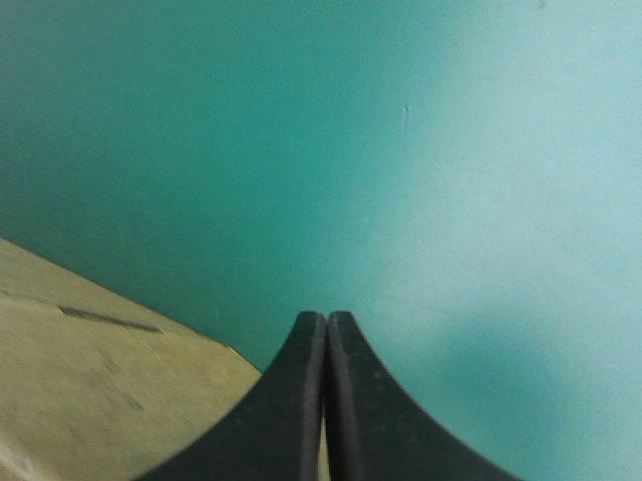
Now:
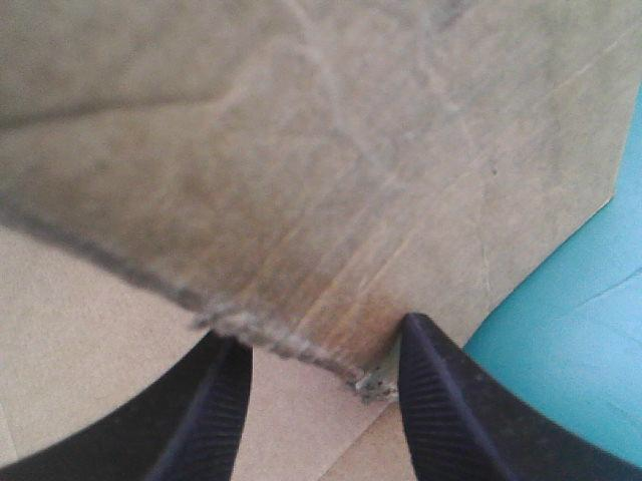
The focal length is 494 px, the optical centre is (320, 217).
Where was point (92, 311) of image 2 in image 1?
out of view
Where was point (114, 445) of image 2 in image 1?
on the gripper
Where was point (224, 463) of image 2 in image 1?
on the gripper
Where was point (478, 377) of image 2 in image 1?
on the gripper
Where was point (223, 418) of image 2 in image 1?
on the gripper
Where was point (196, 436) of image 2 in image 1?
on the gripper
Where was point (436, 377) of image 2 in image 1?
on the gripper
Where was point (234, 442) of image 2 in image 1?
on the gripper
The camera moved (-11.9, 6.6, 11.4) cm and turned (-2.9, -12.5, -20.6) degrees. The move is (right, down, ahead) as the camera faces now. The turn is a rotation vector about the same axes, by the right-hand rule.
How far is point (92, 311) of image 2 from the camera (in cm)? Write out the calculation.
Match in image 1: out of view, so can't triangulate
Depth ≈ 26.7 cm
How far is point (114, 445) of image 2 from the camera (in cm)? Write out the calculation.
Match in image 1: it moves with the camera, so can't triangulate
Depth ≈ 6.6 cm
